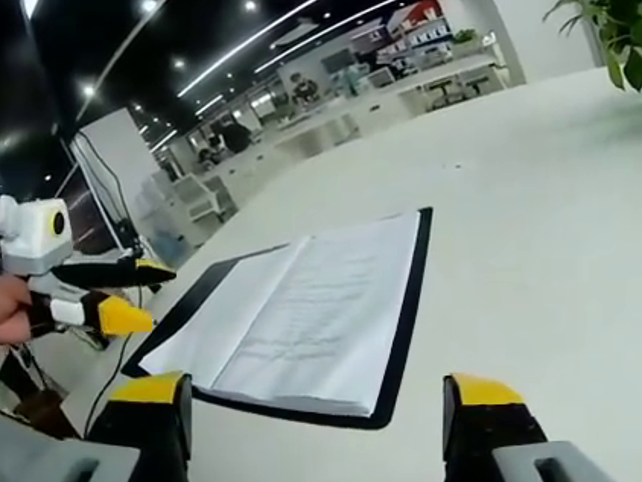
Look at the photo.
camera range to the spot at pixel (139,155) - 13.6 feet
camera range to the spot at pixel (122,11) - 7.5 feet
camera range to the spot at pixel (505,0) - 5.4 feet
